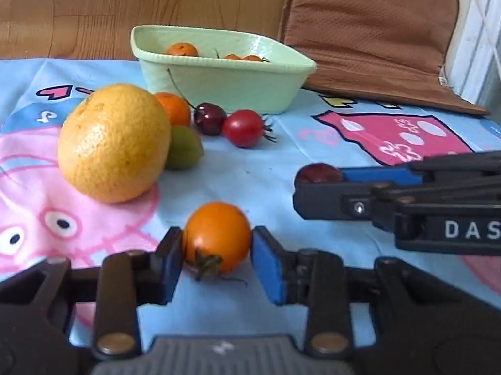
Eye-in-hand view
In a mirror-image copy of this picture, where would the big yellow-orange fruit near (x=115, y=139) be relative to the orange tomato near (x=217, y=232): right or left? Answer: right
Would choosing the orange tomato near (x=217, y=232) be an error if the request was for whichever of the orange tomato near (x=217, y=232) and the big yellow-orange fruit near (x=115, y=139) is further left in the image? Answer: yes
